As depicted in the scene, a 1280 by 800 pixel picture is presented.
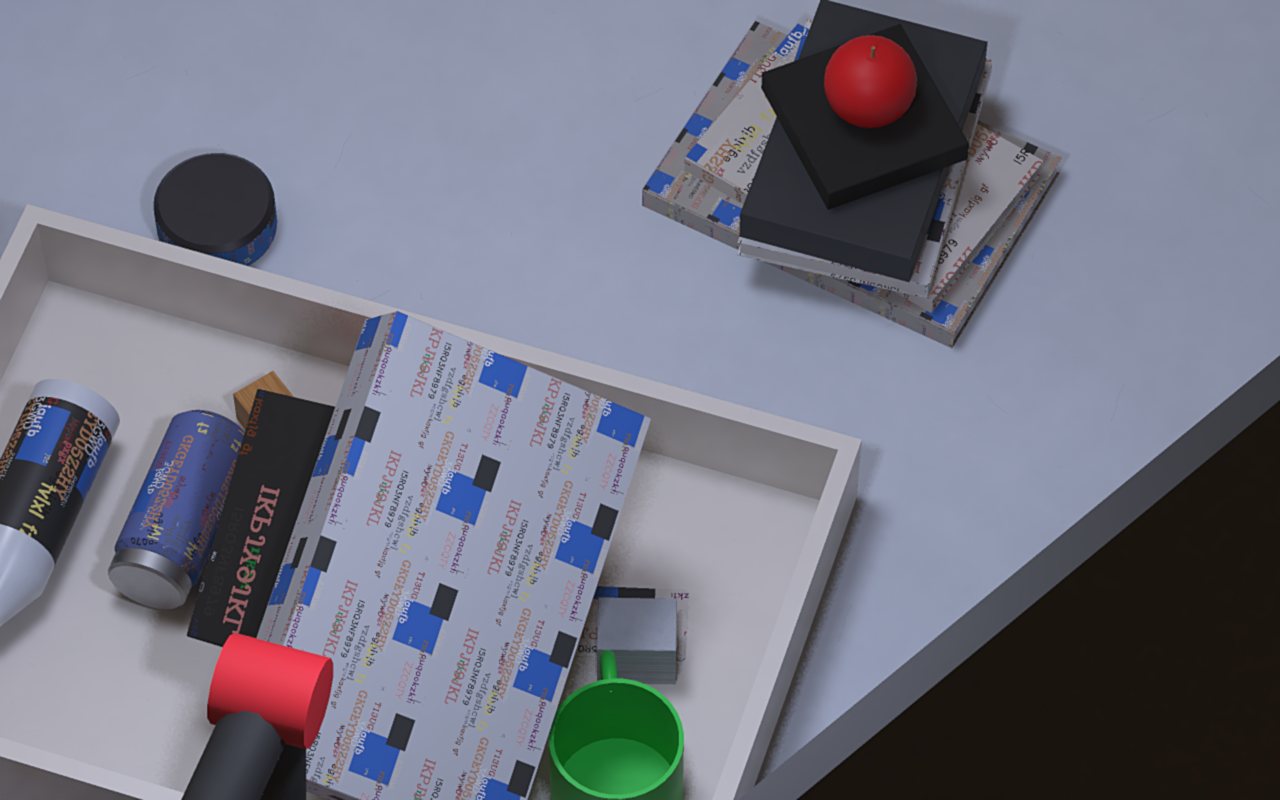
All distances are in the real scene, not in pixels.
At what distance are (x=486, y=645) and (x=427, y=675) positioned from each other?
0.145 feet

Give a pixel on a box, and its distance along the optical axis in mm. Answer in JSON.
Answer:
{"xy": [854, 149], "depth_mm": 3115}

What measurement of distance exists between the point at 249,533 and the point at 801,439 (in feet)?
1.25

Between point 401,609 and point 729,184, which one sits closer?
point 401,609

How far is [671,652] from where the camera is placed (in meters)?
2.97

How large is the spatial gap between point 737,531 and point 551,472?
0.766ft

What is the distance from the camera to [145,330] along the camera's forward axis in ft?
10.36

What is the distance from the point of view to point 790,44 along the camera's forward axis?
3245 millimetres

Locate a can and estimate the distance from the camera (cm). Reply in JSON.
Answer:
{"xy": [217, 208], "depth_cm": 317.2}

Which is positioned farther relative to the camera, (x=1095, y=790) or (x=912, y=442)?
(x=912, y=442)

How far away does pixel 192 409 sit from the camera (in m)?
3.12

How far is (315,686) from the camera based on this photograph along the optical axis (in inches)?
100.14

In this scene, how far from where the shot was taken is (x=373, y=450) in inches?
111.43

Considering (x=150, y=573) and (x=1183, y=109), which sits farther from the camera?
(x=1183, y=109)

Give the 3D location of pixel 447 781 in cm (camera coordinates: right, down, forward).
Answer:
(-12.0, 23.8, 283.3)

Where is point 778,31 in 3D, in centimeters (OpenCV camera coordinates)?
(10.0, -26.5, 327.1)

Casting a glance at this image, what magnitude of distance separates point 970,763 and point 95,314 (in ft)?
2.92

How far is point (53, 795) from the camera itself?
2928mm

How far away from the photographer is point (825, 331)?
3.16 m
